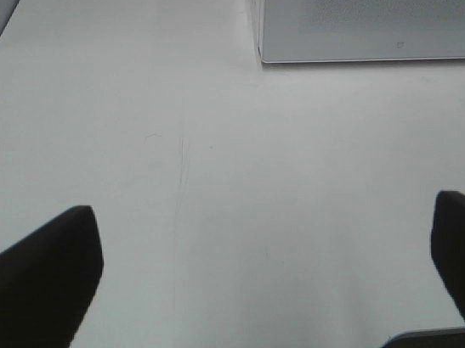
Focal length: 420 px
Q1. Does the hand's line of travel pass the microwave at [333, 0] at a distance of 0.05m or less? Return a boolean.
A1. False

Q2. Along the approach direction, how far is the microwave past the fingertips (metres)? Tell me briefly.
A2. The microwave is 0.377m ahead.

